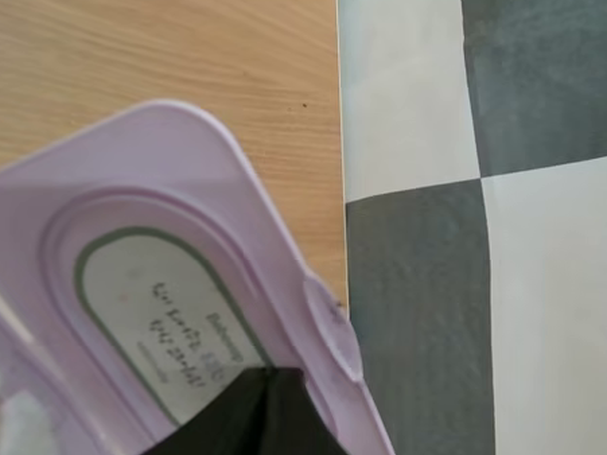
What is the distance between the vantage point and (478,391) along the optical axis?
0.842 ft

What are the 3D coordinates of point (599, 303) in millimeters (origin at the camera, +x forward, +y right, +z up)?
(212, 125, -32)

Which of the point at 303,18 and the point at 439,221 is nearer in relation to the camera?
the point at 439,221

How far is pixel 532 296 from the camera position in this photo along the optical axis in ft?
0.782

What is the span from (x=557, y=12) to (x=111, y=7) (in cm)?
20.5

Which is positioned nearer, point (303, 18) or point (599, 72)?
point (599, 72)

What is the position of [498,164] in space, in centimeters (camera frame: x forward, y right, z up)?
(25.7, 9.8, 3.1)

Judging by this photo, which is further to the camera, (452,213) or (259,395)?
(452,213)

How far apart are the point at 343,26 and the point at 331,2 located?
0.020 metres

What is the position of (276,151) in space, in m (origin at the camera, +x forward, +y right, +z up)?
(0.298, -0.015, 0.043)

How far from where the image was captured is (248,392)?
0.099 m

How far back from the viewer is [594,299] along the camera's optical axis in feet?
0.702

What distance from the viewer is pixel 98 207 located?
11.5 cm

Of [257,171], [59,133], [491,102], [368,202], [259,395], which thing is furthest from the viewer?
[368,202]

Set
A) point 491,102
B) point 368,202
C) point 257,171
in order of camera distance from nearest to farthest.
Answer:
point 491,102
point 257,171
point 368,202

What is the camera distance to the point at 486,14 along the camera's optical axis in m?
0.267

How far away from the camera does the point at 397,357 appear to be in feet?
0.962

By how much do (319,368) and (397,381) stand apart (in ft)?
0.598

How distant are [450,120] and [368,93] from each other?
6.3 cm

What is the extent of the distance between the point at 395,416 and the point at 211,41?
0.228 m

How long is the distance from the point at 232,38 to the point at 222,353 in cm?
21.4

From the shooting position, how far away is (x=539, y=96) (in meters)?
0.244

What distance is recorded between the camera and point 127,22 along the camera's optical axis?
0.810ft
